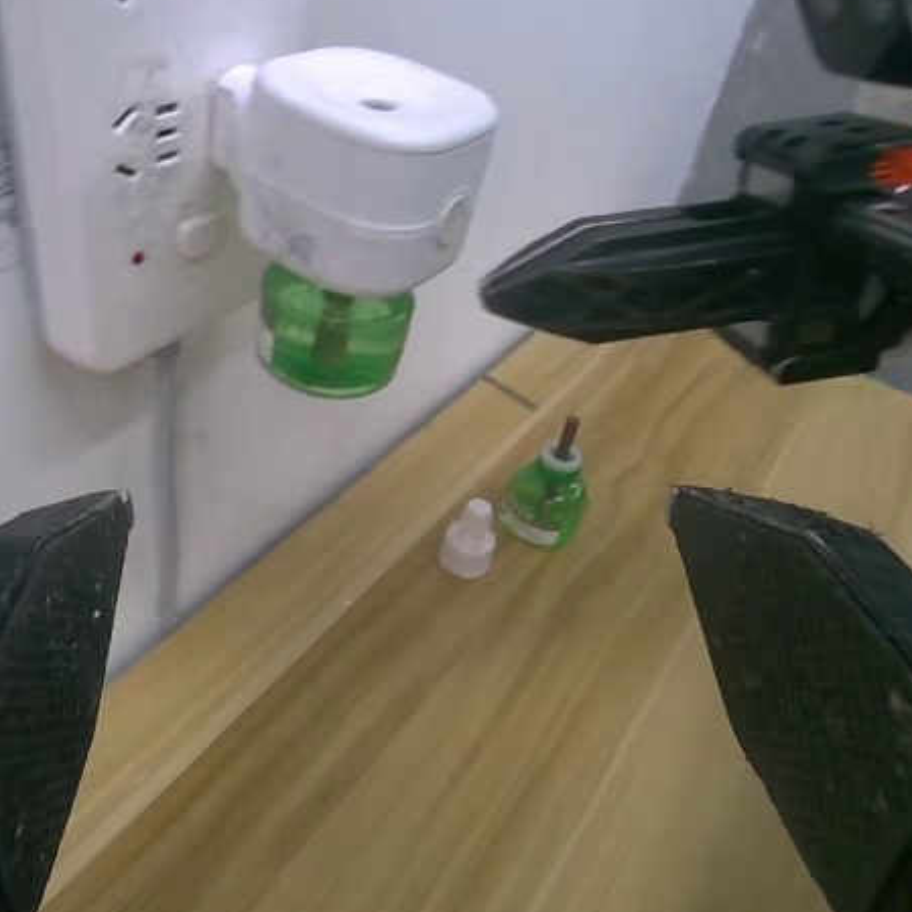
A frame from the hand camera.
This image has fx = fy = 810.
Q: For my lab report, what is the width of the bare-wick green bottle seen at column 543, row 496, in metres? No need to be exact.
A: 0.04 m
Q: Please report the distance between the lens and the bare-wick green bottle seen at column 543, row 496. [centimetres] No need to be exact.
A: 43 cm
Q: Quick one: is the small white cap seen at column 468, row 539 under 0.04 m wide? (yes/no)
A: yes
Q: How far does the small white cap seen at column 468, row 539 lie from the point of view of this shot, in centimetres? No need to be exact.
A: 41 cm
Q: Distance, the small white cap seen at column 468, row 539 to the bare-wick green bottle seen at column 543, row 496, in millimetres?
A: 51 mm
